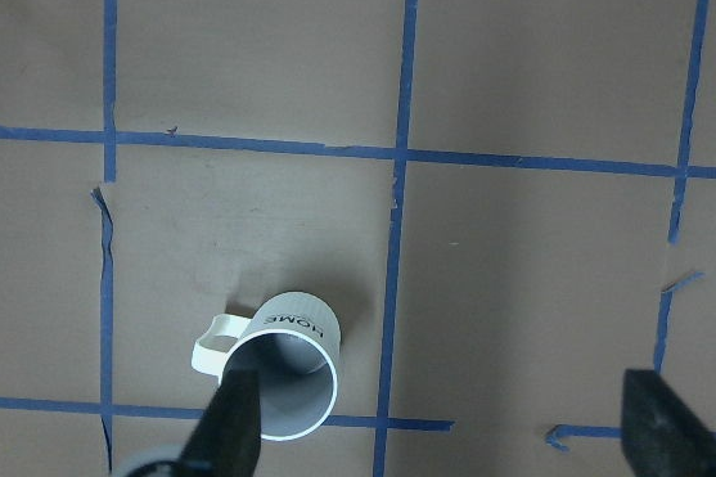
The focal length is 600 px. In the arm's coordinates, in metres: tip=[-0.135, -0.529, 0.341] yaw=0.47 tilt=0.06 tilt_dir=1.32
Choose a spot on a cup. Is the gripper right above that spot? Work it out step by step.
Cup: at (282, 347)
Where the gripper would land: (392, 211)
Gap right in the picture: about -0.096 m
Gap up in the picture: about -0.117 m
Picture right, in the arm's axes = (cos(yaw), sin(yaw)) = (cos(0.47), sin(0.47)) = (0.892, 0.453)
Picture up, in the arm's axes = (-sin(yaw), cos(yaw)) = (-0.453, 0.892)
Move = gap right * picture right + gap up * picture up = -0.096 * (0.892, 0.453) + (-0.117) * (-0.453, 0.892) = (-0.033, -0.148) m
Target = tip + move = (-0.135, -0.529) + (-0.033, -0.148) = (-0.168, -0.677) m
Length of the move = sqrt((-0.033)^2 + (-0.148)^2) = 0.152 m
Lined up (within 0.02 m)? 0.152 >= 0.02, so no
